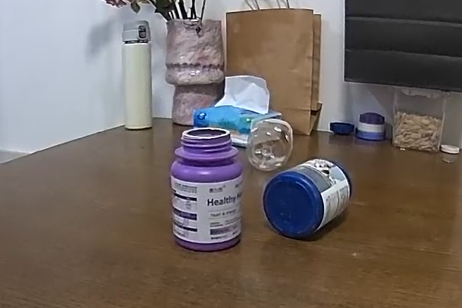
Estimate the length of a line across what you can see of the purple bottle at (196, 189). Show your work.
Physical size: about 6.1 cm
Edge pixels: (171, 190), (242, 188)
Size in the image = sqrt((242 - 171)^2 + (190 - 188)^2) = 71 px
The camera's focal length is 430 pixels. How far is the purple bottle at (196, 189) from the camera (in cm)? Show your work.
Depth = focal length * physical size / size in the image = 430 * 6.1 / 71 = 36.9 cm
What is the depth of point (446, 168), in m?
0.638
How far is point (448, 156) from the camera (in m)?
0.726
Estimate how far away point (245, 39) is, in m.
0.892
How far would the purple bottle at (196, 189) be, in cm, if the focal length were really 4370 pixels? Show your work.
Depth = focal length * physical size / size in the image = 4370 * 6.1 / 71 = 375.5 cm
